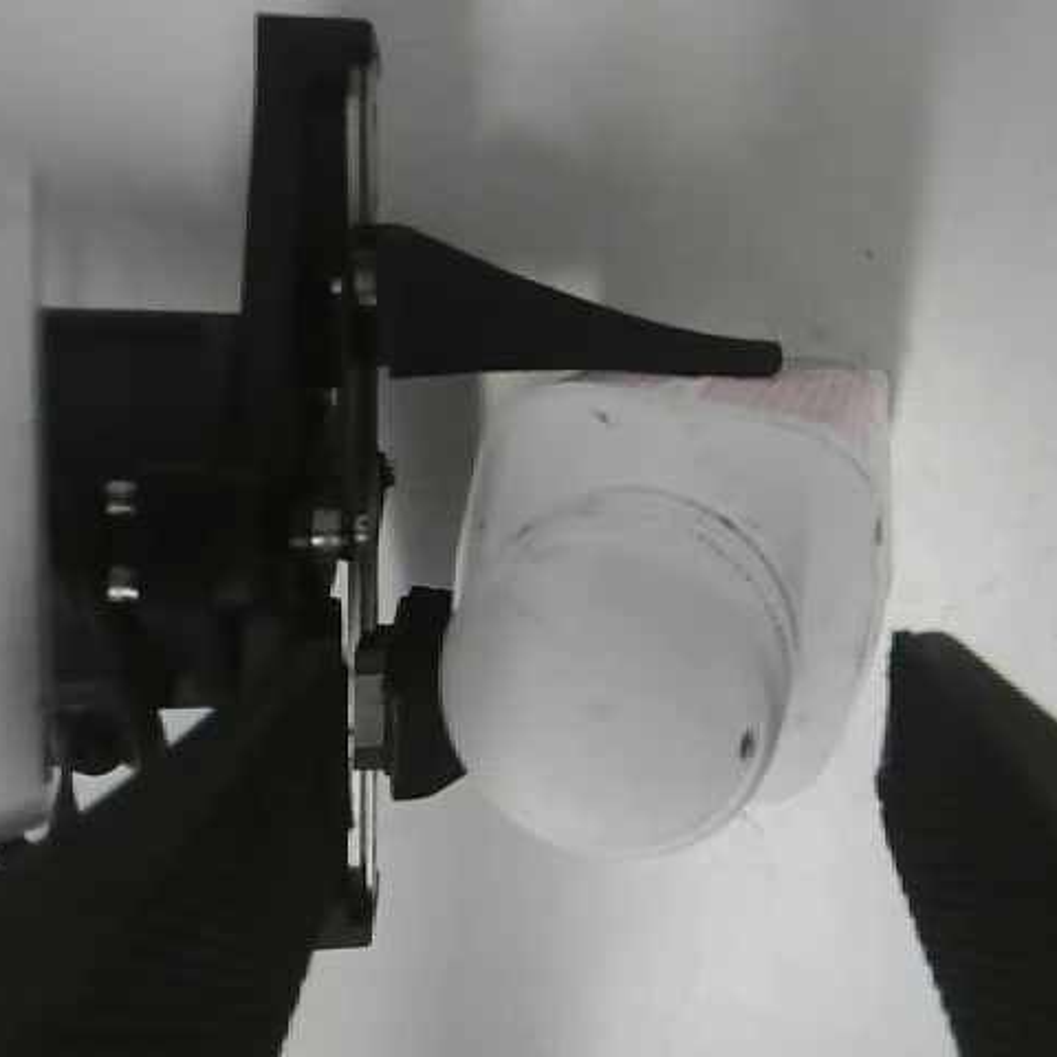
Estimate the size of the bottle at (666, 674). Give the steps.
Actual span ≈ 5.9 cm
Edges: (666, 379), (666, 851)
Span in the image = 851 − 379 = 472 px
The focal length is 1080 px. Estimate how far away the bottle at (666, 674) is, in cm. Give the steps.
Distance = focal length × actual span ÷ span in the image = 1080 × 5.9 ÷ 472 = 13.5 cm
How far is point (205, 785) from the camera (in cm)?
8.7
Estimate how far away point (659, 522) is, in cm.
11.9
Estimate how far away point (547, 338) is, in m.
0.170
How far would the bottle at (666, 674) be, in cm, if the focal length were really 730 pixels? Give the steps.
Distance = focal length × actual span ÷ span in the image = 730 × 5.9 ÷ 472 = 9.1 cm
